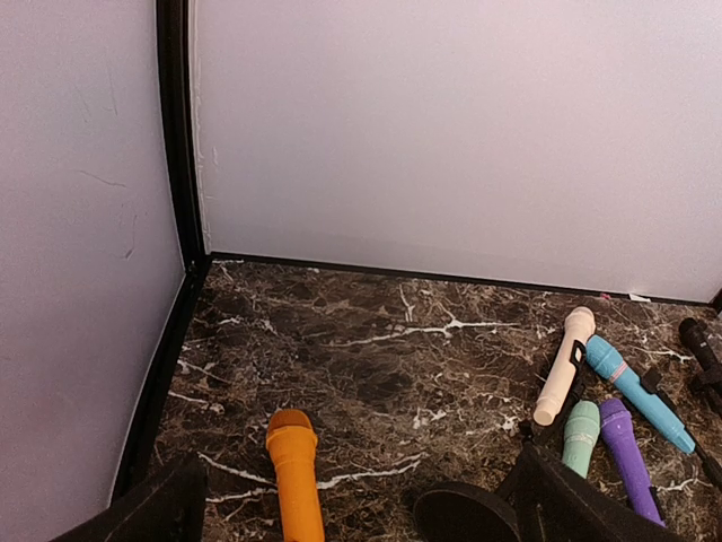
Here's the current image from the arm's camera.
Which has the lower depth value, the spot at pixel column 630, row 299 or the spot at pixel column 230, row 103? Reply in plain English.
I'd say the spot at pixel column 230, row 103.
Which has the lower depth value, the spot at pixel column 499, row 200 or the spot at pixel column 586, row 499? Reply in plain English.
I'd say the spot at pixel column 586, row 499.
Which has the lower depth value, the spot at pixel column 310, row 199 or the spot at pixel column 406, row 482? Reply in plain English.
I'd say the spot at pixel column 406, row 482.
